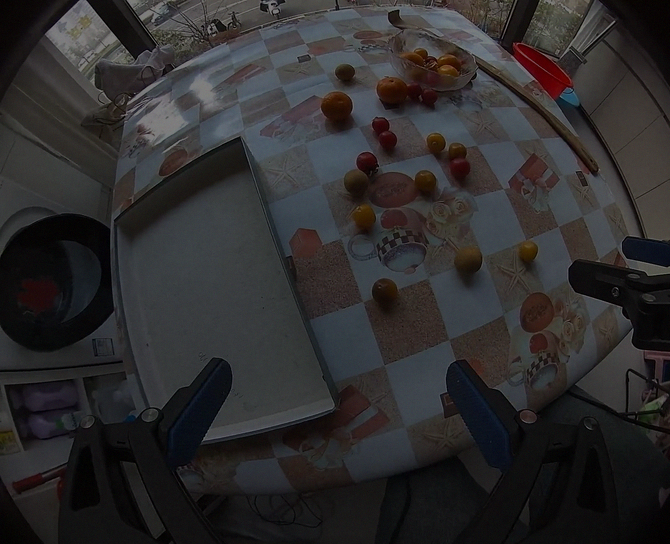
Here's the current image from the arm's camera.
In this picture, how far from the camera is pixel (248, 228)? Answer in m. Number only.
0.256

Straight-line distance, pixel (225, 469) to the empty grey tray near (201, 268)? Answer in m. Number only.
0.234

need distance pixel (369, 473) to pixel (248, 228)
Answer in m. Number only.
0.285

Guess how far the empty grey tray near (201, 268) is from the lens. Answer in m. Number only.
0.254

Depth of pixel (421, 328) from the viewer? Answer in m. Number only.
0.232

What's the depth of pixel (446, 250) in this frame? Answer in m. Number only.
0.240

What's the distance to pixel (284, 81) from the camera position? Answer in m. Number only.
0.289

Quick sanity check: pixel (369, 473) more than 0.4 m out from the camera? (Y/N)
N

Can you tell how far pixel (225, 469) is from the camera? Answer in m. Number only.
0.221

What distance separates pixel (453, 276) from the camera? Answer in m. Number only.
0.236

